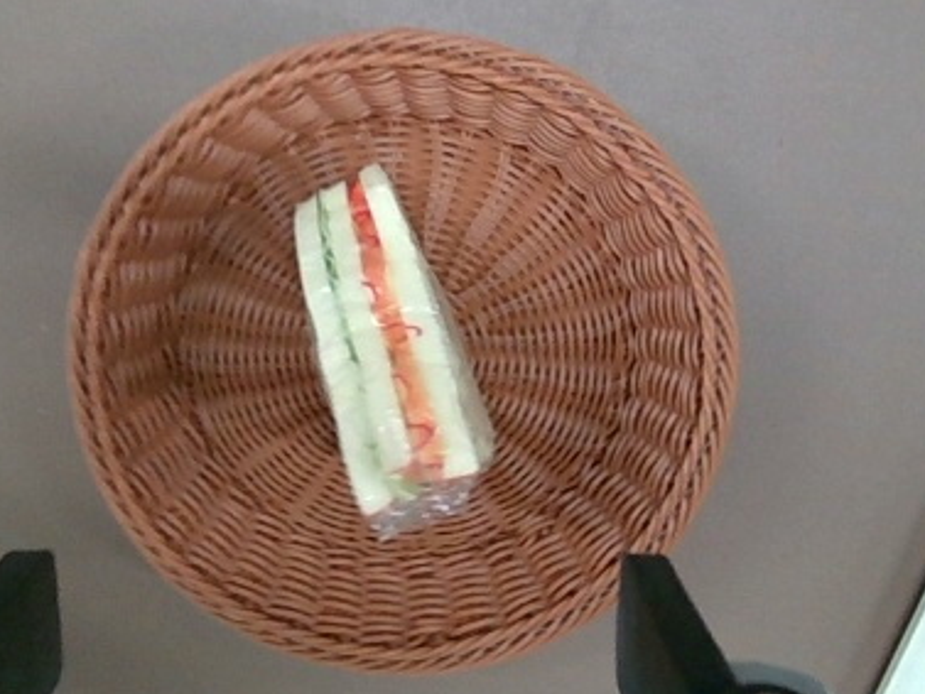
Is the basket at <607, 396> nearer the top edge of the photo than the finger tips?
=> yes
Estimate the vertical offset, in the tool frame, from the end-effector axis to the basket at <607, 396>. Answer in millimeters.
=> down: 61 millimeters
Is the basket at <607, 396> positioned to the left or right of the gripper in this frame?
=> right
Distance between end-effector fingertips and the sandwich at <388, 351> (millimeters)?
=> 206 millimeters
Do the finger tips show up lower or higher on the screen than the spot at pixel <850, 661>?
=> higher
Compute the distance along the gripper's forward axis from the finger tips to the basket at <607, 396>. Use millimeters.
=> 290 millimeters
